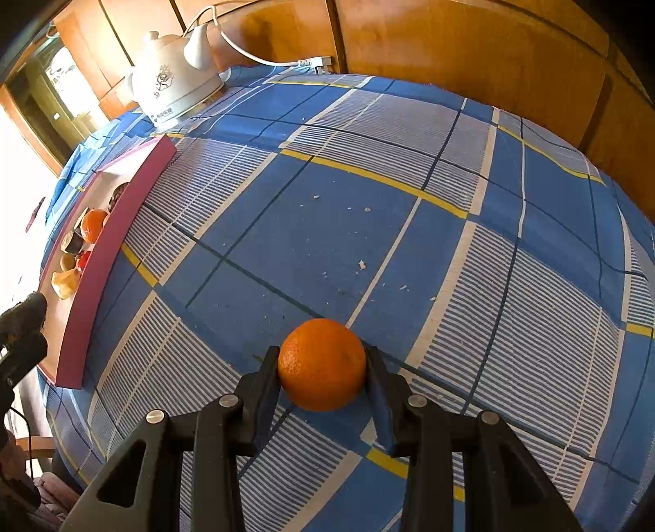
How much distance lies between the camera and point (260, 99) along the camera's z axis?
26.8cm

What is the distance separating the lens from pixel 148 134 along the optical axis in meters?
0.33

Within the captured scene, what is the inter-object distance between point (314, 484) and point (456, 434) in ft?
0.26

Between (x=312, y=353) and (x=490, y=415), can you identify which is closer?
(x=490, y=415)

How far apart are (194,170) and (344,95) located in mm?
194

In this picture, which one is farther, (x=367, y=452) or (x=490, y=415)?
(x=367, y=452)

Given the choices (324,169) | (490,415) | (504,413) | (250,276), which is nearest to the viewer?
(490,415)

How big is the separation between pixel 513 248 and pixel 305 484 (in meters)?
0.19

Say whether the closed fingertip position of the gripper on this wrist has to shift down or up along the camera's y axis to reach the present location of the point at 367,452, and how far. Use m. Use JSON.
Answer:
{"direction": "down", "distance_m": 0.045}

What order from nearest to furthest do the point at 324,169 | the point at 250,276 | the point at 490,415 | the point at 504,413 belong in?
the point at 490,415 < the point at 504,413 < the point at 250,276 < the point at 324,169

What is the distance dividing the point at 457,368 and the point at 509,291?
6.0cm

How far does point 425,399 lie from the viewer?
78mm

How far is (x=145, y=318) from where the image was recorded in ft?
0.50

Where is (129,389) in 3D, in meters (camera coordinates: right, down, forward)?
(-0.138, 0.074, 0.130)

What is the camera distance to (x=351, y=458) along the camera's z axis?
102 millimetres

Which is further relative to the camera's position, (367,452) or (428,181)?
(428,181)

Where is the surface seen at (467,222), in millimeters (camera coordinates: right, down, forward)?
(98, -43, 146)

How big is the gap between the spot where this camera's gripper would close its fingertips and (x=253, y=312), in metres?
0.05

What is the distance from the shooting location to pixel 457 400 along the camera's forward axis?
105 mm

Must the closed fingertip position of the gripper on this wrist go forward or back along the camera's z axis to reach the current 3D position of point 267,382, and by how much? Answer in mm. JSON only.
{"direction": "back", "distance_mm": 40}

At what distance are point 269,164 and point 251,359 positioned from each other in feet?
0.53

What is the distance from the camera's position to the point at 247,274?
15.5 centimetres

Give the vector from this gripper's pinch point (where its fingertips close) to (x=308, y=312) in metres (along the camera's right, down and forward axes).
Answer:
(-0.009, -0.022, 0.010)

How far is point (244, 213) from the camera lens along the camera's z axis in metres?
0.18

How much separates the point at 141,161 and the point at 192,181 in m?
0.15

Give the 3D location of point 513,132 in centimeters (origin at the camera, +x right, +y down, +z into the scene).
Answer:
(21.0, -16.9, 17.7)

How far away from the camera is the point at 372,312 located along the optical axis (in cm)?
13.3
